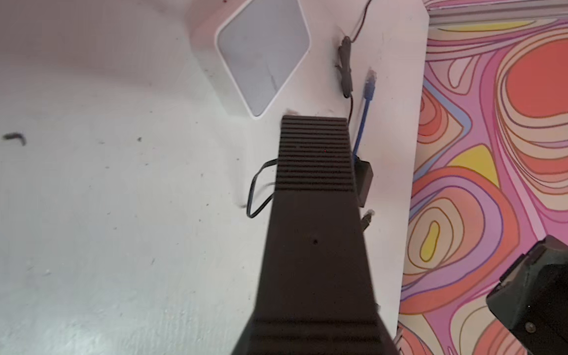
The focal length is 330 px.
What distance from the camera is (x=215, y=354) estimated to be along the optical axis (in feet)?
0.923

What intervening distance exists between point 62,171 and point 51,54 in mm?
51

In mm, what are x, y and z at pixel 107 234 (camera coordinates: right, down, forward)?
(-94, 28, 193)

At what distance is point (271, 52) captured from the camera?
0.245 metres

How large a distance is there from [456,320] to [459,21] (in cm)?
66.3

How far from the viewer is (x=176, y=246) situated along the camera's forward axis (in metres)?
0.232

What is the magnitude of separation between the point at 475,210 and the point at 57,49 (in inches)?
31.73

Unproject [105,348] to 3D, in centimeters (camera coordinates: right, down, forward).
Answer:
(-9.7, 8.7, 20.5)

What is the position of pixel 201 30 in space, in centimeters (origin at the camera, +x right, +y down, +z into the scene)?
(-5.2, -8.9, 21.0)

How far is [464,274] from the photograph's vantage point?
0.753m

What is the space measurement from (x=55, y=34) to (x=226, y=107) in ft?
0.356

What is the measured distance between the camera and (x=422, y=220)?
0.806m

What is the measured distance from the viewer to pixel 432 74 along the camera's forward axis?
2.596 feet

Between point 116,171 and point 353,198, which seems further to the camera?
point 116,171

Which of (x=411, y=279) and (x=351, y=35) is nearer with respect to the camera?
(x=351, y=35)

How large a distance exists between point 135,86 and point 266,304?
16.1cm

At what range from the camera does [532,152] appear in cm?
67.2

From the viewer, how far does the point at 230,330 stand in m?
0.292

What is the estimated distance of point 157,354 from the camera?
0.235 m

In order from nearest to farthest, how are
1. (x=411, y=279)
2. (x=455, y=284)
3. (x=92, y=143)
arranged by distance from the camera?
(x=92, y=143), (x=455, y=284), (x=411, y=279)

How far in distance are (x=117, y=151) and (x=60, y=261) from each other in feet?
0.182

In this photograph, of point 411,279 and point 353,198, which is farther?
point 411,279

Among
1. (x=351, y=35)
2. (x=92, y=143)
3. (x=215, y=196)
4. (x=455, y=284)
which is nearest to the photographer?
(x=92, y=143)
